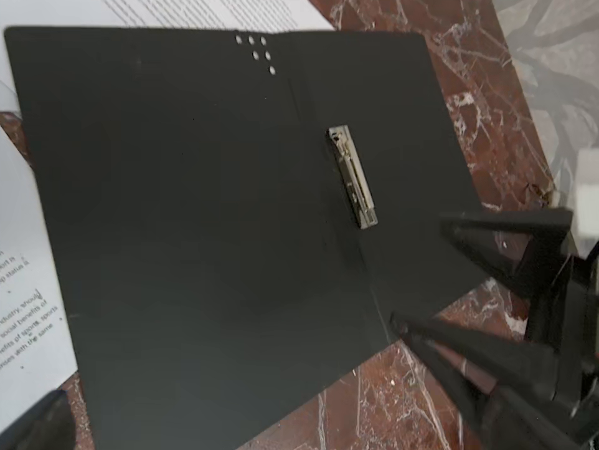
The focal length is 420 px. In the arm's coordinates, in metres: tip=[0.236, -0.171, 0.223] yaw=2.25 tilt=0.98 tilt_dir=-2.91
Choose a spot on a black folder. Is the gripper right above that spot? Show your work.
Black folder: pixel (232, 291)
Where the gripper would land: (87, 378)
Error right in the image ≈ 0.098 m
Error up in the image ≈ 0.055 m
Image right, in the arm's axes = (cos(yaw), sin(yaw)) = (cos(2.25), sin(2.25)) = (-0.628, 0.778)
Image up, in the arm's axes = (-sin(yaw), cos(yaw)) = (-0.778, -0.628)
Move = error right × image right + error up × image up = 0.098 × (-0.628, 0.778) + 0.055 × (-0.778, -0.628) = (-0.104, 0.042) m
Goal = tip + move = (0.236, -0.171) + (-0.104, 0.042) = (0.132, -0.129) m
Length of the move = √((-0.104)² + 0.042²) = 0.112 m
Lined up (within 0.02 m)? 0.112 ≥ 0.02, so no
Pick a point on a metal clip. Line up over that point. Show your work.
Metal clip: pixel (340, 133)
Where the gripper would land: (87, 378)
Error right in the image ≈ 0.209 m
Error up in the image ≈ 0.206 m
Image right, in the arm's axes = (cos(yaw), sin(yaw)) = (cos(2.25), sin(2.25)) = (-0.628, 0.778)
Image up, in the arm's axes = (-sin(yaw), cos(yaw)) = (-0.778, -0.628)
Move = error right × image right + error up × image up = 0.209 × (-0.628, 0.778) + 0.206 × (-0.778, -0.628) = (-0.292, 0.033) m
Goal = tip + move = (0.236, -0.171) + (-0.292, 0.033) = (-0.056, -0.138) m
Length of the move = √((-0.292)² + 0.033²) = 0.294 m
Lined up already (within 0.02 m)? 0.294 ≥ 0.02, so no
